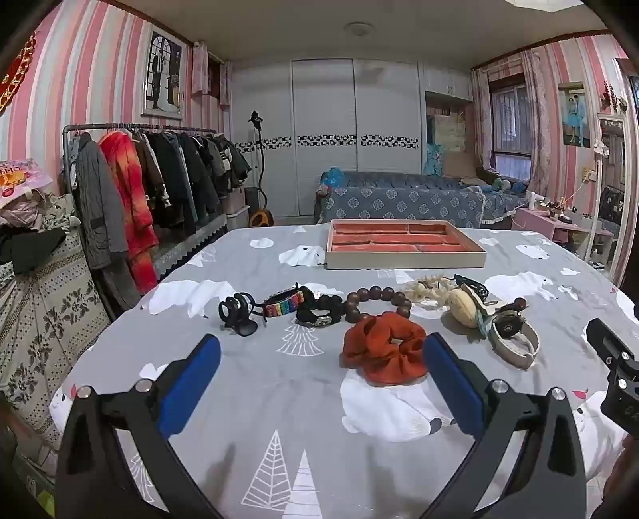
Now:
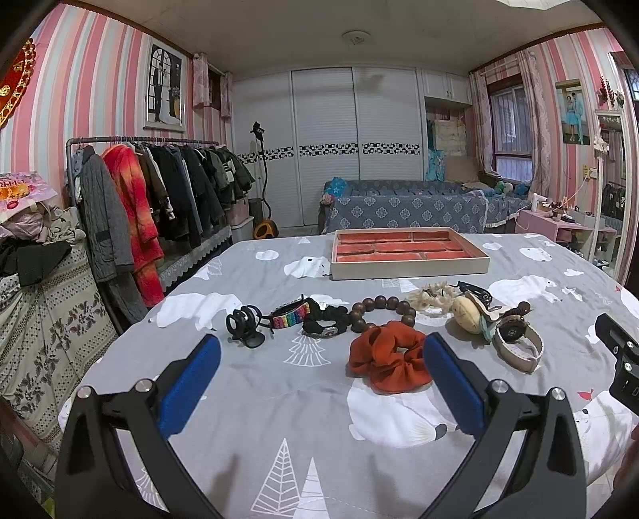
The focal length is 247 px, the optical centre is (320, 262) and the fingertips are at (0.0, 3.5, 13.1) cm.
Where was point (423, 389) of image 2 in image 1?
[418, 382]
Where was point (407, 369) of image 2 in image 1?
[402, 361]
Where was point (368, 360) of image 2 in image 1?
[363, 351]
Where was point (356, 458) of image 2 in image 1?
[349, 451]
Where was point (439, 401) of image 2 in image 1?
[434, 395]
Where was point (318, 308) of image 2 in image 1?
[312, 297]
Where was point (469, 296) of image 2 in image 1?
[465, 289]
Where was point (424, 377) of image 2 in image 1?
[419, 369]
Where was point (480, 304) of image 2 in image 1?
[477, 298]
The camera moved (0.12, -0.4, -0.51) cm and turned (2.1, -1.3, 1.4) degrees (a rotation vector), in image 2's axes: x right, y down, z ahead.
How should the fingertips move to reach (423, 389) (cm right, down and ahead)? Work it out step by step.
In image 1: (418, 382)
Lens distortion: too large to triangulate
Estimated depth: about 21.1 cm
Right of the camera: about 10.6 cm
Down from the camera: about 13.1 cm
From the fingertips = (right, down, depth) - fingertips = (10.6, 13.1, 21.1) - (0.0, 3.5, 13.1) = (10.6, 9.6, 8.0) cm
Between the fingers? no
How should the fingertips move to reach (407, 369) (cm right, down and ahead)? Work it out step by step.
In image 1: (402, 361)
Lens distortion: too large to triangulate
Estimated depth: about 21.7 cm
Right of the camera: about 8.7 cm
Down from the camera: about 10.7 cm
From the fingertips = (right, down, depth) - fingertips = (8.7, 10.7, 21.7) - (0.0, 3.5, 13.1) = (8.7, 7.2, 8.6) cm
Between the fingers? no
